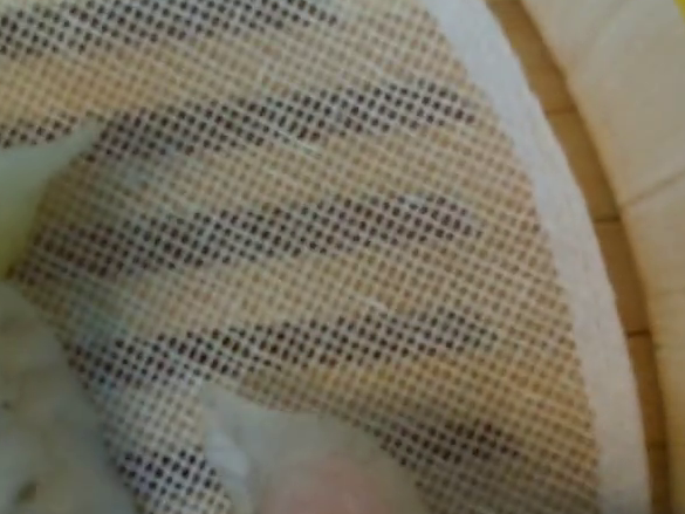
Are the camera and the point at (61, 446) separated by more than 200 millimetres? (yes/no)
No.
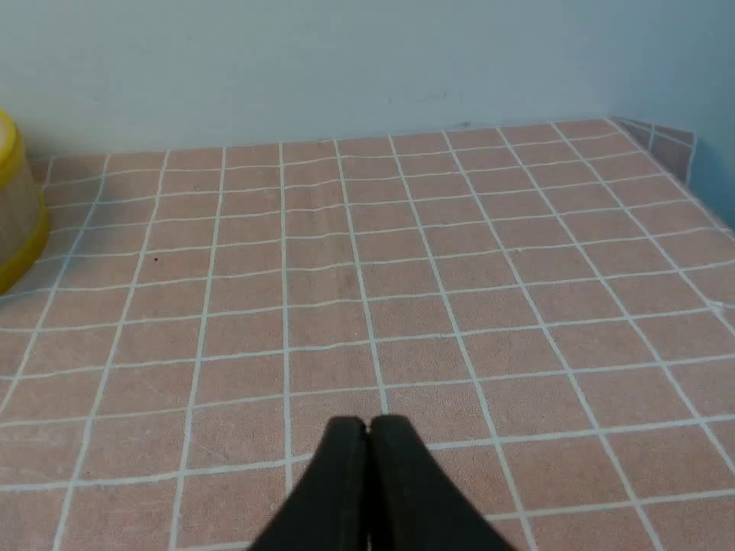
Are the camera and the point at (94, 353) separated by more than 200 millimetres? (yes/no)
Yes.
